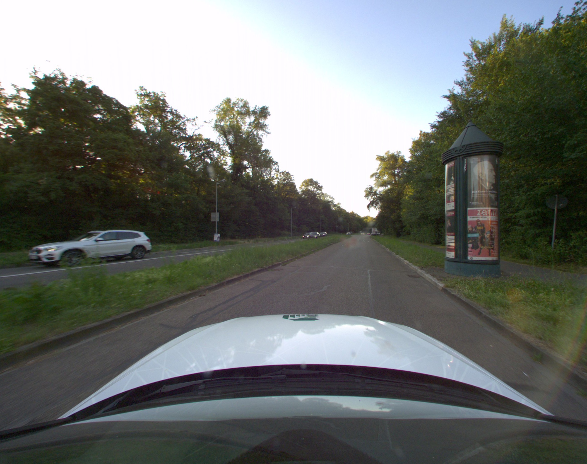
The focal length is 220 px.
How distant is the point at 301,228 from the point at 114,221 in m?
58.6

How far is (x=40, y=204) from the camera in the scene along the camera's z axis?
15889mm

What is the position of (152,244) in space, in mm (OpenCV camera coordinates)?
(-8863, 823, 13406)

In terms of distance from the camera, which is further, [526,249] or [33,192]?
[33,192]

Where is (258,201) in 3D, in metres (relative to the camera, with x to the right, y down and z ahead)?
(-7.87, -5.77, 44.09)

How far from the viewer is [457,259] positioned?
7.54 m

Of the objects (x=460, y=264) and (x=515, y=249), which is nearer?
(x=460, y=264)

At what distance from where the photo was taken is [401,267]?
9.96 m

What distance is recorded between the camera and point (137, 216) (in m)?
21.5

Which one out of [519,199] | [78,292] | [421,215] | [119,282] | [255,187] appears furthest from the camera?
[255,187]

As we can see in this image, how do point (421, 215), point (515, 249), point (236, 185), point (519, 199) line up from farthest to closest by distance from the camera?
1. point (236, 185)
2. point (421, 215)
3. point (515, 249)
4. point (519, 199)

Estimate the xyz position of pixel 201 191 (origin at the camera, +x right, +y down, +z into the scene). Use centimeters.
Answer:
(-1544, -615, 3526)

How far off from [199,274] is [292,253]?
7.69m

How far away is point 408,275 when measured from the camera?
27.2ft

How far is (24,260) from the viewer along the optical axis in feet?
34.1

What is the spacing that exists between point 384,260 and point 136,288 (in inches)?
446

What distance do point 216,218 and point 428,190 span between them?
72.9ft

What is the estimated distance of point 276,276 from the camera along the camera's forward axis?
7.97 meters

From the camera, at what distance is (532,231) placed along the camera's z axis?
10.6 m

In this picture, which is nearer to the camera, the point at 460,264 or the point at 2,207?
the point at 460,264

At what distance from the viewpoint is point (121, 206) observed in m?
20.2

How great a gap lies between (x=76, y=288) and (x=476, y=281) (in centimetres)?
908

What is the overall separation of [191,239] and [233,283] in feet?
72.1
